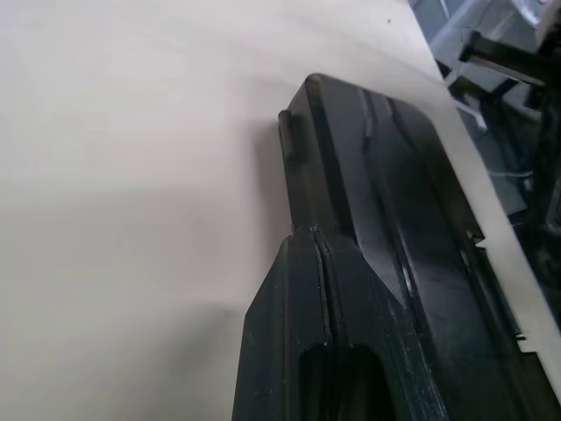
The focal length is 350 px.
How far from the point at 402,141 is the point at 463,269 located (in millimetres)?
65

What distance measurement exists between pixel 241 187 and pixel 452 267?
0.089m

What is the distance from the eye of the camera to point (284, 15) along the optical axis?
0.740 ft

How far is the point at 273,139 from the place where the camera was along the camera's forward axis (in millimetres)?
161

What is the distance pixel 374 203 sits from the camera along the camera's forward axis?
0.426ft

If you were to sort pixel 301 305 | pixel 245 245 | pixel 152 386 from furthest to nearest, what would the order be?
pixel 245 245 > pixel 152 386 > pixel 301 305

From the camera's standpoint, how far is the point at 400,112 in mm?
180

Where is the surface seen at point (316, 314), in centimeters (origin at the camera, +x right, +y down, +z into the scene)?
(0.6, 1.8, 6.2)

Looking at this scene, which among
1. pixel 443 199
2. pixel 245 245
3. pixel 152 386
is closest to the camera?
pixel 152 386

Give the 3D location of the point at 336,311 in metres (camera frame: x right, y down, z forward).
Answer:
(0.010, 0.018, 0.062)

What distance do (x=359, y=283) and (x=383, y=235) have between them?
2.41 inches

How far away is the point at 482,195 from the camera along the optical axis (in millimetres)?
229

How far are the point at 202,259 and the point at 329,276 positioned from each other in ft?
0.191

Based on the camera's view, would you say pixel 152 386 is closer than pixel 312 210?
Yes

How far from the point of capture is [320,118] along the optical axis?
14.2 cm

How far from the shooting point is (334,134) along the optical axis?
5.52 inches

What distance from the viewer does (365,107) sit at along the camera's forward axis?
16.4cm

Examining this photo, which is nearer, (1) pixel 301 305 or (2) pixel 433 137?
(1) pixel 301 305

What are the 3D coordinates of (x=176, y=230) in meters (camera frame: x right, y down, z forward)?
(-0.035, 0.006, 0.115)

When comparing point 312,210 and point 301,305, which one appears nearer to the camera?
point 301,305

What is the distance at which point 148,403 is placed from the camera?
0.086 m

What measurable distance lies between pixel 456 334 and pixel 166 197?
0.111 metres

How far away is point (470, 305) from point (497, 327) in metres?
0.014
